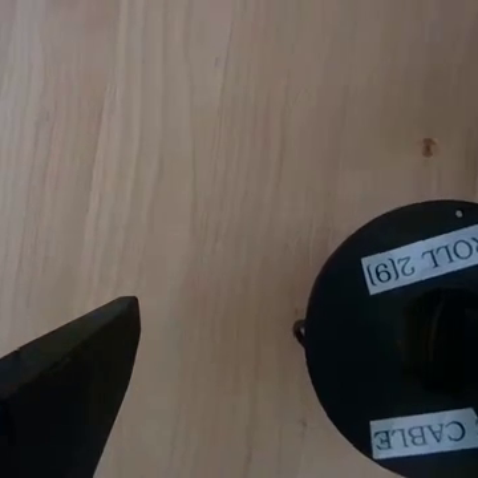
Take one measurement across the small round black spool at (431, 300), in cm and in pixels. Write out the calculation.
Real size ≈ 4.5 cm
Endpoints: (390, 212), (473, 390)
Apparent size = √((473 - 390)² + (390 - 212)²) = 196 px
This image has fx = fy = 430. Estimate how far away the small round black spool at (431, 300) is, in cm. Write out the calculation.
Distance = focal length · real size / apparent size = 430 · 4.5 / 196 = 9.9 cm
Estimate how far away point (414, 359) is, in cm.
10.1
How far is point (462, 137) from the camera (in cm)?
13.8
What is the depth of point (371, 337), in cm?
10.3
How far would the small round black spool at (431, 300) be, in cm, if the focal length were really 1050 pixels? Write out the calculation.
Distance = focal length · real size / apparent size = 1050 · 4.5 / 196 = 24.1 cm
